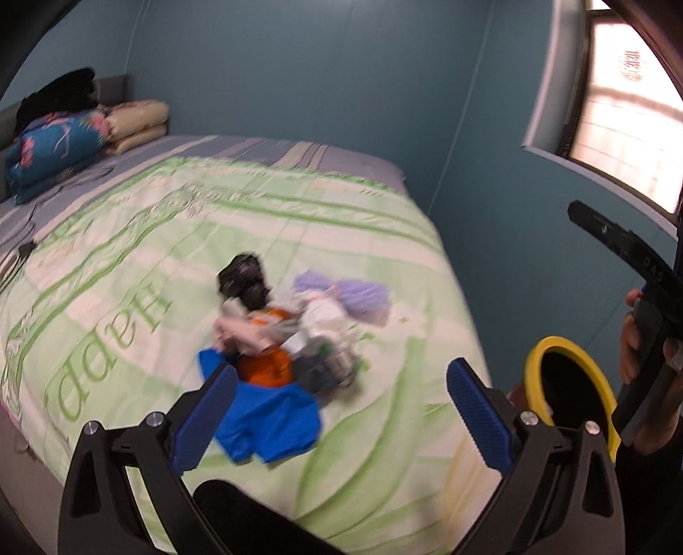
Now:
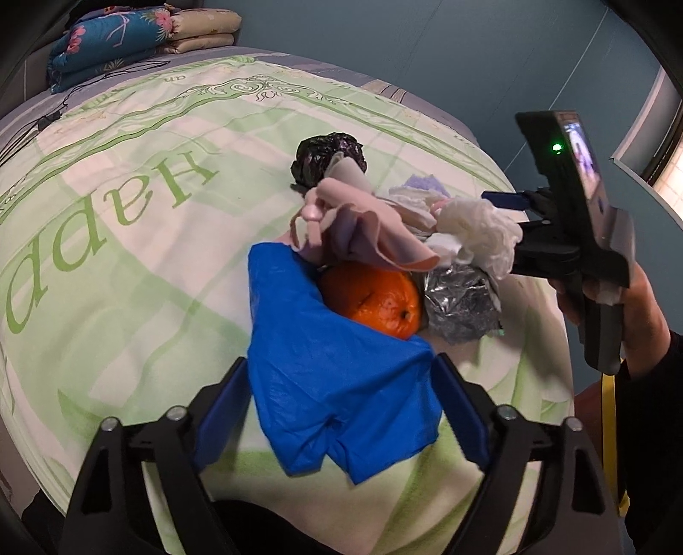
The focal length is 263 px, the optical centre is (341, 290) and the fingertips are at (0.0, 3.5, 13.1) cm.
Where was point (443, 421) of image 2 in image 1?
[326, 430]
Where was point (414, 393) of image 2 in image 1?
[297, 415]
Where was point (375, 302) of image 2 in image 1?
[261, 370]
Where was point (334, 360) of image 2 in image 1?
[240, 402]
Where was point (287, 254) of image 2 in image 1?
[216, 354]
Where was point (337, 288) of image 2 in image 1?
[244, 366]
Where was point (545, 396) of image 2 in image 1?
[431, 401]
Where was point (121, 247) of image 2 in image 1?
[127, 362]
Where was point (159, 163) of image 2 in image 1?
[132, 298]
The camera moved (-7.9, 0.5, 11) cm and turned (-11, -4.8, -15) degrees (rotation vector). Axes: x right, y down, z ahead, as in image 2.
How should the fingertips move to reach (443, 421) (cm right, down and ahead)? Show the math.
Match in image 1: (326, 430)
Lens distortion: too large to triangulate
Estimated depth ≈ 12.8 cm
Right of the camera ≈ 5.8 cm
Down from the camera ≈ 7.5 cm
Offset = (right, down, depth) - fingertips = (5.8, 7.5, 12.8) - (0.0, 3.5, 13.1) = (5.8, 4.0, -0.3) cm
Would the fingertips close on that exact spot? no
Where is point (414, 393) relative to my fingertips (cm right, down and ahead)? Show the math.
Match in image 1: (297, 415)
Lens distortion: too large to triangulate
Estimated depth ≈ 11.4 cm
Right of the camera ≈ 3.5 cm
Down from the camera ≈ 4.9 cm
Offset = (right, down, depth) - fingertips = (3.5, 4.9, 11.4) - (0.0, 3.5, 13.1) = (3.5, 1.4, -1.7) cm
Would the fingertips close on that exact spot? maybe
